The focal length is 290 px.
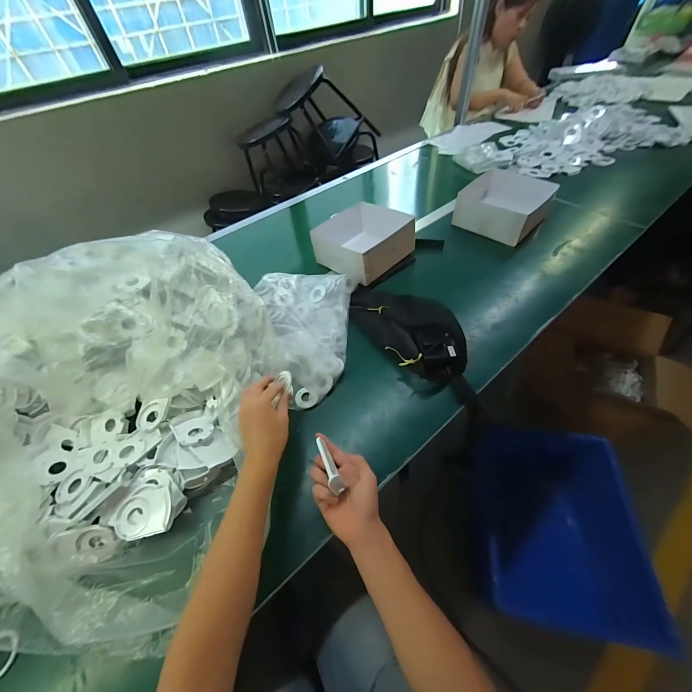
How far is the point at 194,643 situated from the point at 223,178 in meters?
2.145

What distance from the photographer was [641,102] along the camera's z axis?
55.68 inches

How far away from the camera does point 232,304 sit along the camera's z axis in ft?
1.872

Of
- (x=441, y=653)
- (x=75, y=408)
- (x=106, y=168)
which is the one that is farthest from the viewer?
(x=106, y=168)

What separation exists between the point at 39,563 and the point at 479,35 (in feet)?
6.826

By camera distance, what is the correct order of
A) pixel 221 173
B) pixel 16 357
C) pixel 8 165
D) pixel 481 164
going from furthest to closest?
pixel 221 173, pixel 8 165, pixel 481 164, pixel 16 357

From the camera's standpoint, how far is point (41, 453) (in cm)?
51.9

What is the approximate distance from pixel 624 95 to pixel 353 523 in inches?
88.99

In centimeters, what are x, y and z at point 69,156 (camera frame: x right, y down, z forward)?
(-139.4, -95.6, 146.6)

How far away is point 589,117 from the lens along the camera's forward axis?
1.235 metres

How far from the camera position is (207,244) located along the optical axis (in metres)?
0.693

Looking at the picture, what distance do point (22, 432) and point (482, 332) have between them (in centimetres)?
96.0

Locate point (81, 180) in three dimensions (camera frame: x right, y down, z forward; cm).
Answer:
(-139.1, -86.9, 152.6)

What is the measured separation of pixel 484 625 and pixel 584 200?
4.969ft

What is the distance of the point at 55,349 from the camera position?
1.756ft

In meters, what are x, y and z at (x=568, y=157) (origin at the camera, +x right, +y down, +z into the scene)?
(0.851, -0.722, 1.113)

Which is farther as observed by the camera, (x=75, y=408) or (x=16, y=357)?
(x=75, y=408)

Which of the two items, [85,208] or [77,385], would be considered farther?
[85,208]

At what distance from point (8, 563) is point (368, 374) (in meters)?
0.566

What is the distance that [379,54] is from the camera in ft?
6.094

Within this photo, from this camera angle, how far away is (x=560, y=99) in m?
1.566

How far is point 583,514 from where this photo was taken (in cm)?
107.4

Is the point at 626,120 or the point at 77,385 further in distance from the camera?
the point at 626,120
